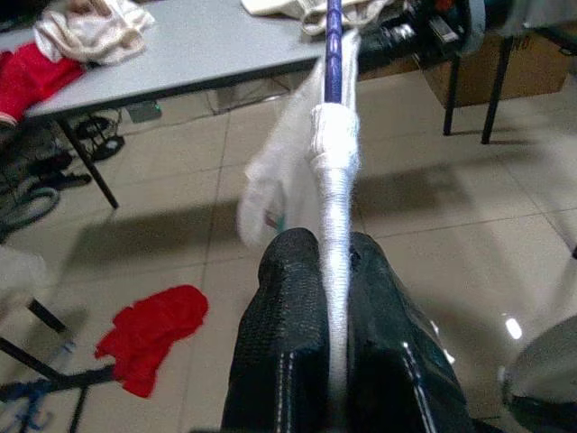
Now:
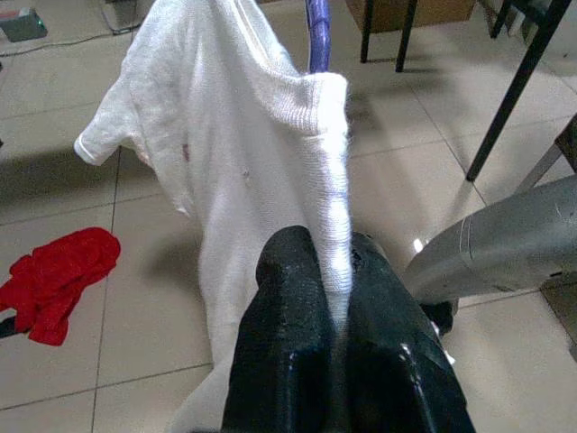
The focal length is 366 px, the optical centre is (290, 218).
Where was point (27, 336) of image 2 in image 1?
[121, 384]
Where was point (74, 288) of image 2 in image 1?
[165, 342]
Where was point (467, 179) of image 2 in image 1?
[573, 257]
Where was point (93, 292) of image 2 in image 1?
[181, 348]
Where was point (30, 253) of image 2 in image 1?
[131, 306]
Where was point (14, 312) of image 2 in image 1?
[113, 360]
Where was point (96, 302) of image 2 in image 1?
[182, 358]
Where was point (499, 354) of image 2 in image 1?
out of view
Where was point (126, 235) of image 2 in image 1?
[214, 295]
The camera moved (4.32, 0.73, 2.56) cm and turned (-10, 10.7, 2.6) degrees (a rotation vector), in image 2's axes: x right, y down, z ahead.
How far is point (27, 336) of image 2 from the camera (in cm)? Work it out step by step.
Match in image 1: (121, 384)
Lens distortion: small
Without the rotation = (121, 384) rotated by (10, -10.7, -2.6) degrees = (51, 334)
Shift in x = 51 - 27 = 24 px
Pixels from centre = 51 - 290 = -239 px
Depth = (focal length * move right - pixels from centre * move ahead) / shift = (366 * 4.32 - (-239) * 2.56) / 24 = (1581.12 - (-611.84)) / 24 = 2192.96 / 24 = 91.4 cm
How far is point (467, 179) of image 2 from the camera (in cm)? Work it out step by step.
Match in image 1: (573, 257)
Lens distortion: small
Without the rotation = (573, 257) rotated by (10, -10.7, -2.6) degrees = (476, 182)
Shift in x = 476 - 467 = 9 px, too small to triangulate
Depth: about 115.9 cm
